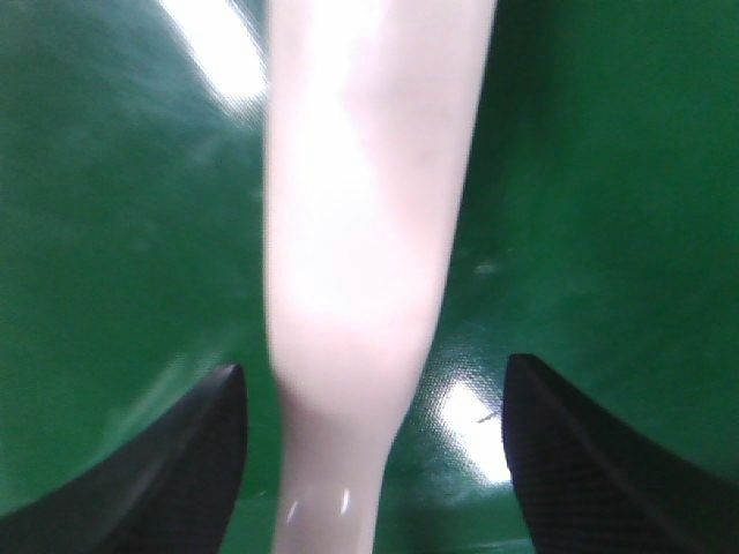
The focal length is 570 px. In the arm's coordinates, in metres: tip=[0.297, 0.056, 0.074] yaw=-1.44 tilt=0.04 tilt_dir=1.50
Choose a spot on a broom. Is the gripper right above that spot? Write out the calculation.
Broom: pixel (357, 232)
Spot straight below the gripper: (371, 383)
Error right in the image ~ -0.003 m
Error up in the image ~ 0.036 m
Image right, in the arm's axes = (cos(yaw), sin(yaw)) = (cos(-1.44), sin(-1.44)) = (0.130, -0.991)
Image up, in the arm's axes = (-sin(yaw), cos(yaw)) = (0.991, 0.130)
Move = error right * image right + error up * image up = -0.003 * (0.130, -0.991) + 0.036 * (0.991, 0.130) = (0.035, 0.008) m
Goal = tip + move = (0.297, 0.056) + (0.035, 0.008) = (0.332, 0.064) m
Distance to move = sqrt(0.035**2 + 0.008**2) = 0.036 m
Lined up (within 0.02 m)? 0.036 >= 0.02, so no
